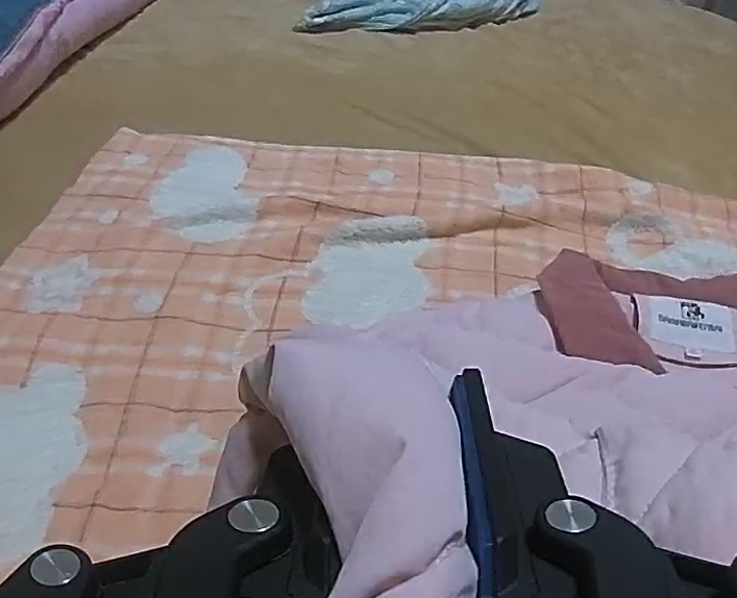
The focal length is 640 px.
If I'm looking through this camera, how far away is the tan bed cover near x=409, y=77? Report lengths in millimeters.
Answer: Approx. 793 mm
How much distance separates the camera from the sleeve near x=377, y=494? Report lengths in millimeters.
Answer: Approx. 86 mm
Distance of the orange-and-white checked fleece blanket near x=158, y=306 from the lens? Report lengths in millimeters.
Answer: Approx. 439 mm
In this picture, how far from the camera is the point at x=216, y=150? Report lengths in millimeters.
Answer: Approx. 600 mm
